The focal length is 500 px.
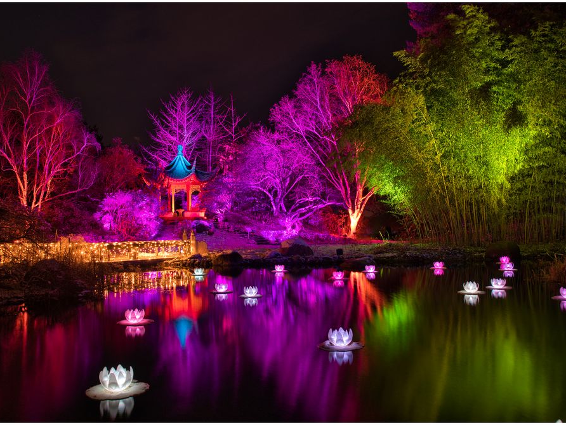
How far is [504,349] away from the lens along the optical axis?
161 inches

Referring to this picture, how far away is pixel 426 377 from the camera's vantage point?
3410 millimetres

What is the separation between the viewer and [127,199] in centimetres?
1651

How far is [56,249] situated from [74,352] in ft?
15.5

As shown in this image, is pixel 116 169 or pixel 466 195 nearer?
pixel 466 195

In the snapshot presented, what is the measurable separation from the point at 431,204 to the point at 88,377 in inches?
423

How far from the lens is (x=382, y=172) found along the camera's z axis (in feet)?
45.4

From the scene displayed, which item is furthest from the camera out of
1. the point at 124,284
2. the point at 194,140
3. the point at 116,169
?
the point at 194,140

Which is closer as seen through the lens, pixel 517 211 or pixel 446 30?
pixel 517 211

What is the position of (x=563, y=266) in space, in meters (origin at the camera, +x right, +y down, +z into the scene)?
(4.24, 0.82, 7.52)

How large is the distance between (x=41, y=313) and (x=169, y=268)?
589 centimetres

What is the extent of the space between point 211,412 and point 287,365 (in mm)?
1001

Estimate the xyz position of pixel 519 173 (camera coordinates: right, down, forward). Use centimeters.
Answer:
(559, -93, 1178)

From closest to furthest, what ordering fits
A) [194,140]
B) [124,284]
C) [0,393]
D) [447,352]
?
[0,393]
[447,352]
[124,284]
[194,140]

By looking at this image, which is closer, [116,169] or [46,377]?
[46,377]

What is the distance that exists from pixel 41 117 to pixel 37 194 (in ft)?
8.61

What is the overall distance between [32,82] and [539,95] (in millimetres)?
14928

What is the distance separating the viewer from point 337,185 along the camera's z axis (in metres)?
20.0

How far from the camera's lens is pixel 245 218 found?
20.2 metres

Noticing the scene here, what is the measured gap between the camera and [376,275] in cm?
974

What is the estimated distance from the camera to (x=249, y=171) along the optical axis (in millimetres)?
19727

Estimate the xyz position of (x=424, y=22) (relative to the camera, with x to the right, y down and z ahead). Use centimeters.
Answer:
(515, -689, 1814)

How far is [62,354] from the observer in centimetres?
426
